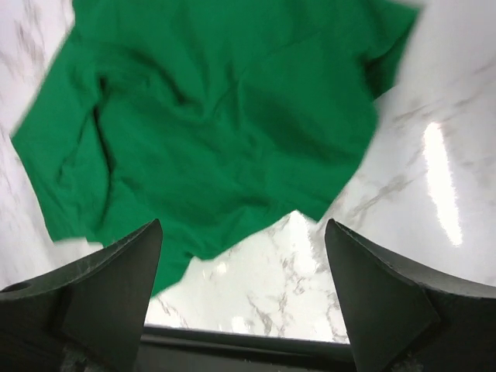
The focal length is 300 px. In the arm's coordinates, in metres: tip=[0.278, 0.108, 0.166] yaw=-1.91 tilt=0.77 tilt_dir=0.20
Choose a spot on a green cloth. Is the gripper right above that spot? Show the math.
Green cloth: pixel (214, 118)
Where the gripper would land: (314, 178)
Offset right in the image ~ -0.100 m
Offset up in the image ~ 0.053 m
Image right, in the arm's axes = (cos(yaw), sin(yaw)) = (cos(-1.91), sin(-1.91)) = (-0.333, -0.943)
Image up, in the arm's axes = (-sin(yaw), cos(yaw)) = (0.943, -0.333)
Move = offset right * image right + offset up * image up = -0.100 * (-0.333, -0.943) + 0.053 * (0.943, -0.333) = (0.083, 0.077) m
New position = tip + move = (0.278, 0.108) + (0.083, 0.077) = (0.361, 0.185) m
Distance to move = sqrt(0.083**2 + 0.077**2) = 0.113 m
Lined up (within 0.02 m)? 0.113 >= 0.02, so no
